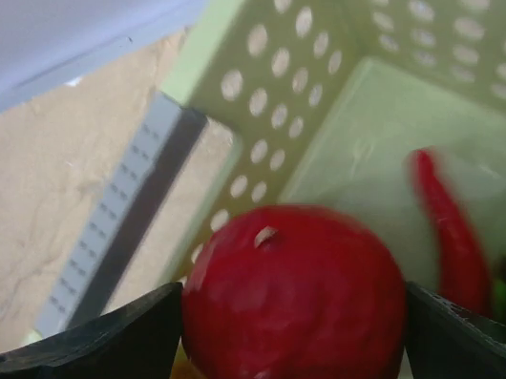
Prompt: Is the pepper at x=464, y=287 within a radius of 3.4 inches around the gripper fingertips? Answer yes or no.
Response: yes

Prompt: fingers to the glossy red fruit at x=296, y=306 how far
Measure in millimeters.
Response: approx. 43 millimeters

